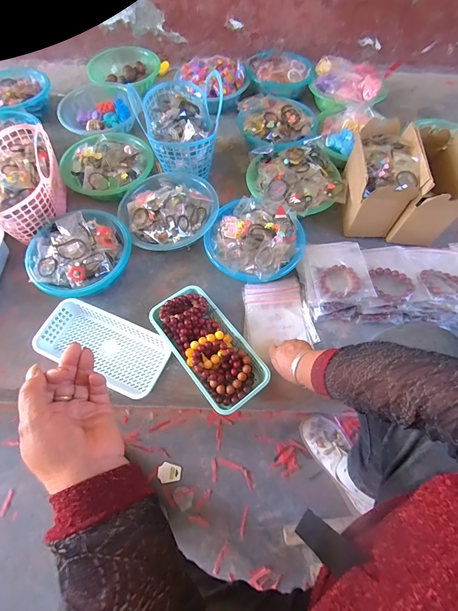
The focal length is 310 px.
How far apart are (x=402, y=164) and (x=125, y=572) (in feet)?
2.696

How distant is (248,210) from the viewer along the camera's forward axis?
0.724 metres

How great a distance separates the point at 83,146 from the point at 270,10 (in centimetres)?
76.0

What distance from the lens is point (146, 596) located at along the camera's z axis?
0.219m

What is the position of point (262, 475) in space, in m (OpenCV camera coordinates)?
(0.078, 0.402, 0.722)

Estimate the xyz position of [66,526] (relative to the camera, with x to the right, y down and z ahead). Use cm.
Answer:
(-12.0, 16.3, 22.6)

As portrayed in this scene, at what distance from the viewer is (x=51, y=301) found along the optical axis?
2.360 feet

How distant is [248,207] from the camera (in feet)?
2.382

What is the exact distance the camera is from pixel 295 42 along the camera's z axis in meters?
1.087

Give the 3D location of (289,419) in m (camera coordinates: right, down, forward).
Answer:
(0.152, 0.288, 0.774)

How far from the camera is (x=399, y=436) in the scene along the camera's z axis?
1.385ft

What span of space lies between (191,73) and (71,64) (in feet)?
1.716

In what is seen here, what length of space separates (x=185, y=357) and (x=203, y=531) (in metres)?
0.408

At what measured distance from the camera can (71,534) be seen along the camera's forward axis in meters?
0.220

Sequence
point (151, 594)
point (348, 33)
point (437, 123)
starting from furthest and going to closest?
point (348, 33) > point (437, 123) > point (151, 594)

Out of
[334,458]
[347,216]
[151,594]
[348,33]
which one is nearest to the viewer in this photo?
[151,594]

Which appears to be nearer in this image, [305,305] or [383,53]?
[305,305]

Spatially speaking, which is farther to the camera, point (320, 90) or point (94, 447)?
point (320, 90)

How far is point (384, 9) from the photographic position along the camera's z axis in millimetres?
1007

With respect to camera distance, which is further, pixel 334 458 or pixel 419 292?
pixel 334 458

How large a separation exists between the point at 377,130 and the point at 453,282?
0.411 meters

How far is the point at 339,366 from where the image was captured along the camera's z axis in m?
0.431

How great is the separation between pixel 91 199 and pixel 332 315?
687 millimetres
